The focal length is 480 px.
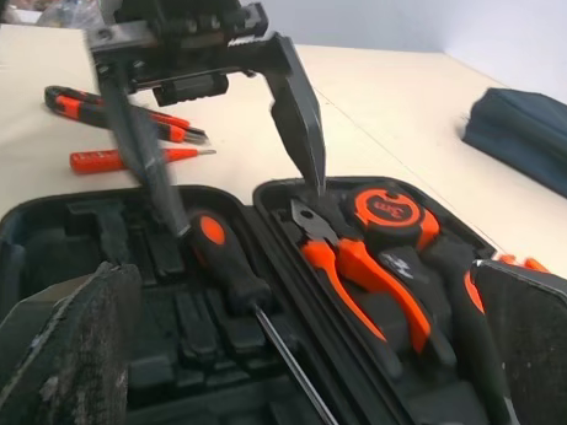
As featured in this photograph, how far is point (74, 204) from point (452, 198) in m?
0.328

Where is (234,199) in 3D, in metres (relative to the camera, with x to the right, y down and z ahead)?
(-0.033, -0.008, 0.320)

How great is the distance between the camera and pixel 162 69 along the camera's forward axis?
0.224m

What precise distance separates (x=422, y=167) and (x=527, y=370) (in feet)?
1.432

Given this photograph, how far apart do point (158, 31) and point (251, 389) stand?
6.39 inches

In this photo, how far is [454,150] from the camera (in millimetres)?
553

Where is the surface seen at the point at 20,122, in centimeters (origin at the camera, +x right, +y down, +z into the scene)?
(-23.0, -7.9, 41.7)

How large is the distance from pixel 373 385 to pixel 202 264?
118 millimetres

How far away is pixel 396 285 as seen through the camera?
27.8cm

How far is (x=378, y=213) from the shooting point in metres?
0.338

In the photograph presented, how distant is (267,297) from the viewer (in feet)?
0.826

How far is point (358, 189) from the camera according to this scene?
1.186ft

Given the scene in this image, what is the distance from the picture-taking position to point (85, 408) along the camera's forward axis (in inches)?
2.65

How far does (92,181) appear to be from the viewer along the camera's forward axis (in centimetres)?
36.3

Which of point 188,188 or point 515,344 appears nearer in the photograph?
point 515,344

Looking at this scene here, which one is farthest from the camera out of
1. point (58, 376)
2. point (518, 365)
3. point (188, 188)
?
point (188, 188)

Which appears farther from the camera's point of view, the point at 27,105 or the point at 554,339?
the point at 27,105

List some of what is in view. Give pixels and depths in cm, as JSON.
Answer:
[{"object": "utility knife", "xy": [89, 112], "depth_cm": 43.3}, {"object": "tape measure", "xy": [386, 210], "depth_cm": 34.3}]
